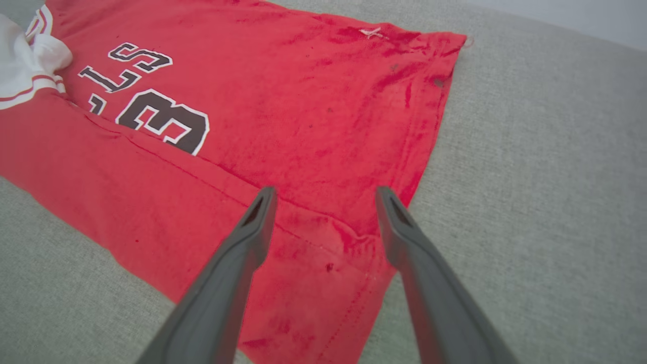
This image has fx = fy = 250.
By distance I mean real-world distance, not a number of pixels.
Q: Please estimate how far point x=386, y=100 lies from point x=498, y=176. A rough figure will do.
A: approx. 92mm
Q: Tell me which of point x=400, y=322 and point x=498, y=176 sits nearer to the lens.
A: point x=400, y=322
Q: Estimate how far point x=100, y=275 lies from point x=255, y=257 in the physical scene. A rough figure will do.
A: approx. 139mm
Q: What's the range from the camera to point x=255, y=257? A rough figure will do.
A: approx. 81mm
Q: Find the depth of point x=488, y=217. A rough figure will do.
A: approx. 148mm
Q: how far away is point x=397, y=283 from the camera in this shot
A rough figure will do.
A: approx. 136mm
